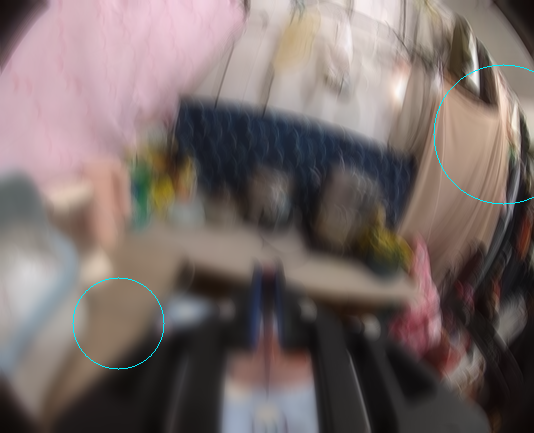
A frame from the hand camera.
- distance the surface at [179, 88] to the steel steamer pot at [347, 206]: 943 mm.
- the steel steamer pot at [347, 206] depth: 765 mm.
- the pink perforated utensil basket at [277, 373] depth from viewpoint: 296 mm.
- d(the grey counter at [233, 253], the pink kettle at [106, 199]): 462 mm.
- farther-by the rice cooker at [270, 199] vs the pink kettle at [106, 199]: 415 mm.
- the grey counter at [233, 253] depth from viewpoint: 714 mm.
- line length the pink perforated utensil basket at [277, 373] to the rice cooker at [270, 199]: 662 mm.
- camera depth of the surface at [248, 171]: 1107 mm.
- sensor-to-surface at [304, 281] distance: 674 mm.
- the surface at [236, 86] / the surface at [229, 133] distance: 301 mm.
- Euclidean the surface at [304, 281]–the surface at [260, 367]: 413 mm.
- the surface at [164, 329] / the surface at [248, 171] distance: 1090 mm.
